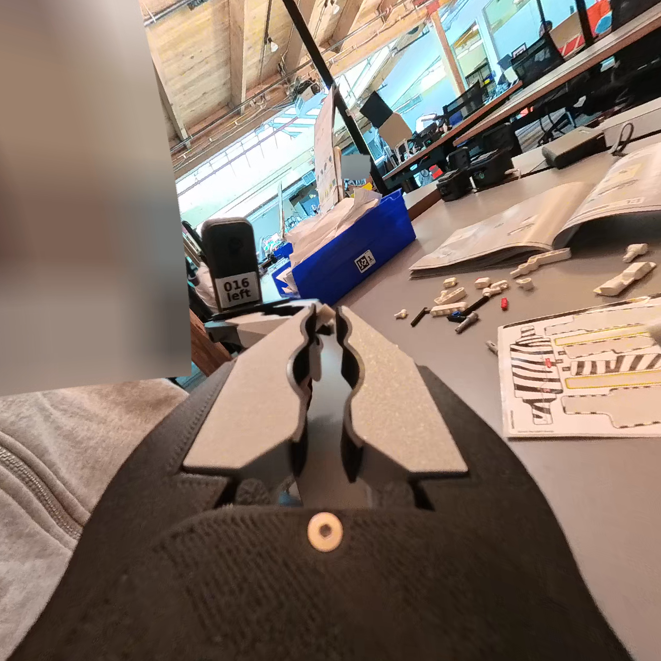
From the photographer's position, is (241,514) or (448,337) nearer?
(241,514)

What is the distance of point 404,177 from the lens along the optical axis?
9.296 ft

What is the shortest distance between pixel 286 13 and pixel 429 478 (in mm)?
6511

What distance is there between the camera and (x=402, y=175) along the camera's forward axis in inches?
112.73

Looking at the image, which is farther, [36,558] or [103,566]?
[36,558]

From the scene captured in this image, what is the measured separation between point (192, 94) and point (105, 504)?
6.251 metres

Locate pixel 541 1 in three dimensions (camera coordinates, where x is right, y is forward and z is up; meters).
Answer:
(3.145, 4.349, 4.890)

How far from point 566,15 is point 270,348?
7108 mm

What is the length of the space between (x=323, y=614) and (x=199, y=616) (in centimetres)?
1.7

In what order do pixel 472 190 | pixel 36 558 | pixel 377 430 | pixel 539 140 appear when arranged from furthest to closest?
pixel 539 140 → pixel 472 190 → pixel 36 558 → pixel 377 430

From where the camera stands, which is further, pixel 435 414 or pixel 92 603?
pixel 435 414

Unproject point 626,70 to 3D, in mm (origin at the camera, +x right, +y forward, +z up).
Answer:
(1252, 1237, 1098)

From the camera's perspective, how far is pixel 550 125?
368.4 centimetres

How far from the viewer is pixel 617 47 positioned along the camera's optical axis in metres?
1.178

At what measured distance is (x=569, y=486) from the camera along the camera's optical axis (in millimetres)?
129

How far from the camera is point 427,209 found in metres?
0.785

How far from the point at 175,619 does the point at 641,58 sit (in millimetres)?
2077

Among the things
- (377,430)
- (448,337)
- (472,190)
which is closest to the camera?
(377,430)

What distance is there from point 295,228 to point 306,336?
0.563 metres

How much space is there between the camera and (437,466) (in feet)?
0.211

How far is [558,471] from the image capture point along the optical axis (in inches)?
5.35

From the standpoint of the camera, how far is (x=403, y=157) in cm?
296.5

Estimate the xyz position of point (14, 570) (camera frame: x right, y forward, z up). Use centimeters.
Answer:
(-13.7, 12.3, -10.4)
